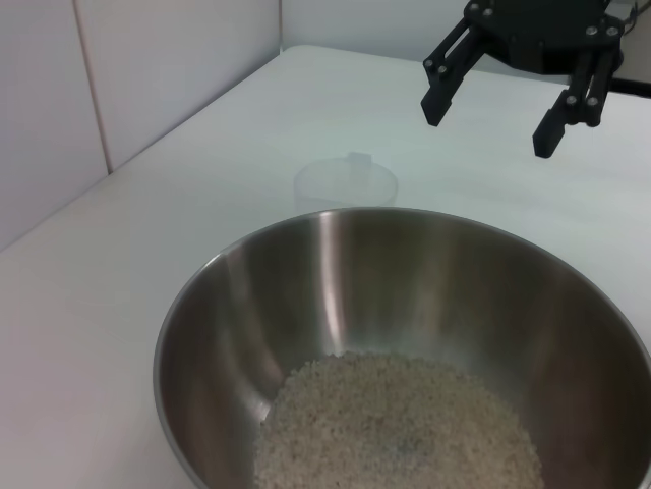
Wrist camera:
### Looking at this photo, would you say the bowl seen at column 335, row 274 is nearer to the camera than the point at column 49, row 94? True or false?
true

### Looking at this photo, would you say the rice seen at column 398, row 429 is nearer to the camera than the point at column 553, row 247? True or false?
true

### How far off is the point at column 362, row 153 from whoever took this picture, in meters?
I'd say 0.612 meters.

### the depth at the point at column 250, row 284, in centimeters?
Its depth is about 35.3 centimeters.

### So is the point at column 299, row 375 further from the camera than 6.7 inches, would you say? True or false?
true

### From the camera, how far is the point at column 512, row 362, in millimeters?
The depth is 358 millimeters.

